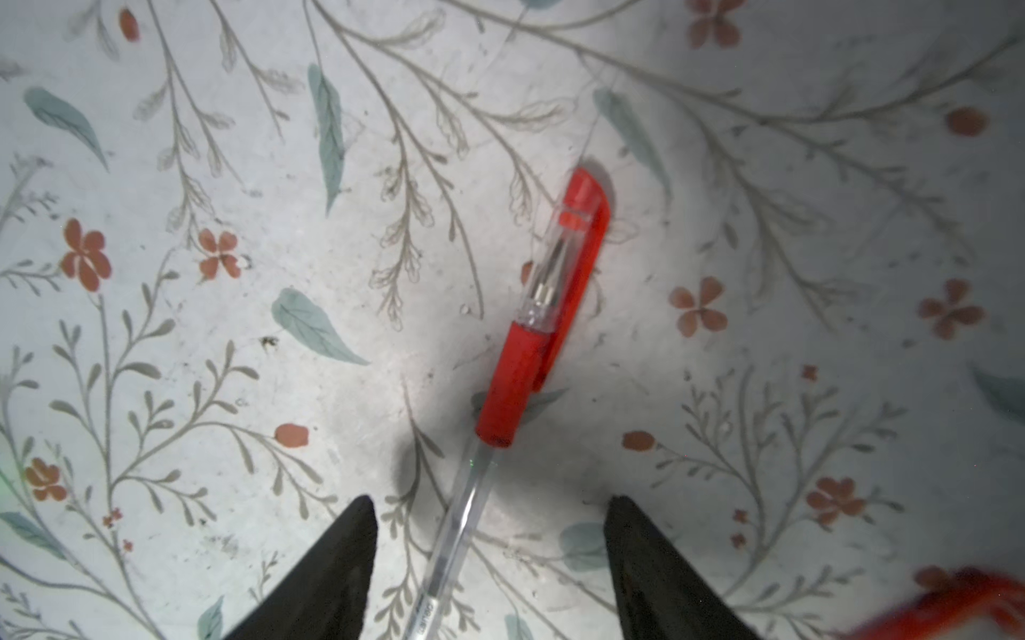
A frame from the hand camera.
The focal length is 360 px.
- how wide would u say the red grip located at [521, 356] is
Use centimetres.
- 1.0 centimeters
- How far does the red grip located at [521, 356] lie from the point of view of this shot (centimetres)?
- 8.8 centimeters
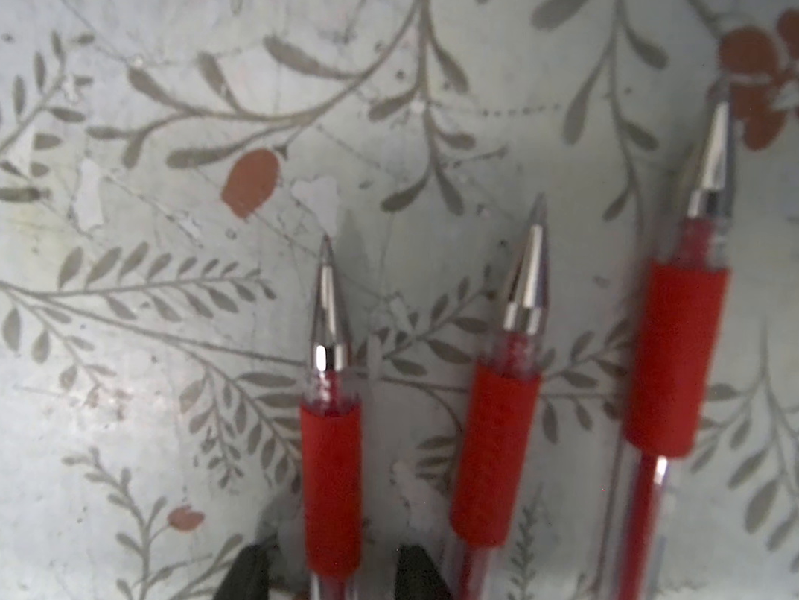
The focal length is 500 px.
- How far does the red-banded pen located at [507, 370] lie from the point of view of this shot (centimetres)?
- 8.1 centimeters
